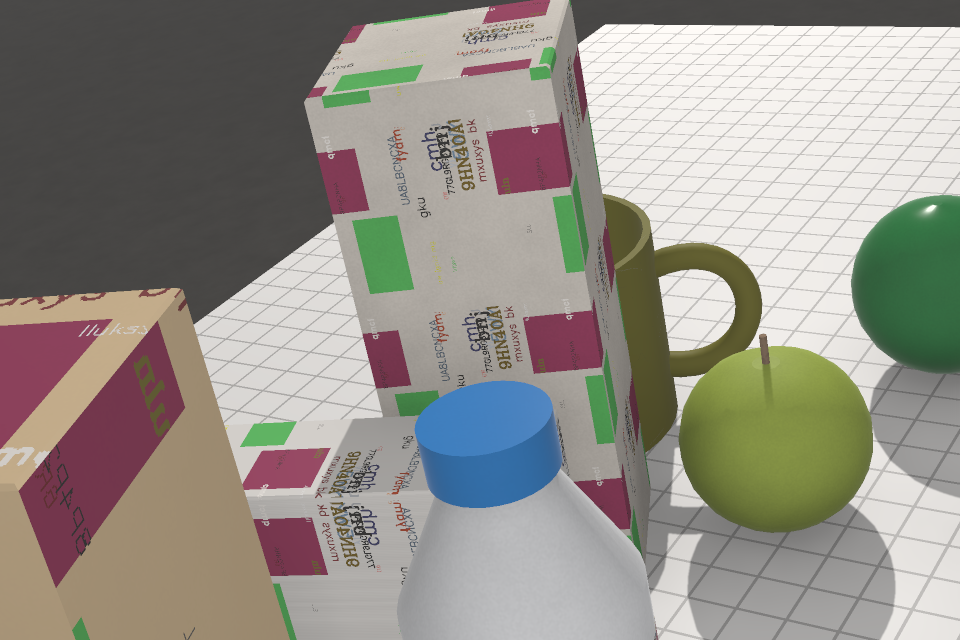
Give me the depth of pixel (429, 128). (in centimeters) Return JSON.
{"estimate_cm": 44.4}
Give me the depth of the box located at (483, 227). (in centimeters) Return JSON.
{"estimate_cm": 45.6}
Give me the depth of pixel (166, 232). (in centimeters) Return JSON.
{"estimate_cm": 292.0}
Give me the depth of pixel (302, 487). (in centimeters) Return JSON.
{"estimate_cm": 45.1}
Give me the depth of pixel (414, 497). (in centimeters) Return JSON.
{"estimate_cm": 43.9}
